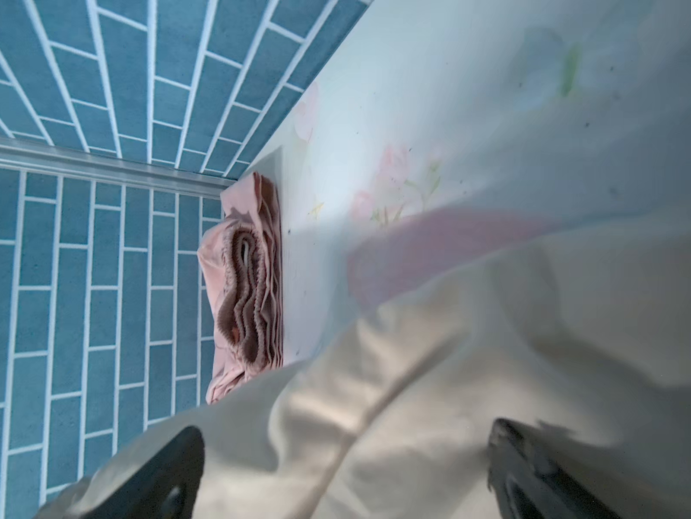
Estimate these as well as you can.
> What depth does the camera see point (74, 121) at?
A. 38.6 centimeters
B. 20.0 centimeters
A
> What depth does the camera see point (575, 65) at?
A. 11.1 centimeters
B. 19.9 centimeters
A
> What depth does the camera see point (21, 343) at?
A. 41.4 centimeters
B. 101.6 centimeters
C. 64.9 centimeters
A
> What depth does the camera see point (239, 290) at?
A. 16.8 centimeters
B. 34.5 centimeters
B
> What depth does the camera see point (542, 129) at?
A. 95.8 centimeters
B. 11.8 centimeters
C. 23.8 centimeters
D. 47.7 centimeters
B
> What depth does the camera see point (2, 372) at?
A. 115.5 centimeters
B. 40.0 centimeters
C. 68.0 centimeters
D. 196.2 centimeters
B
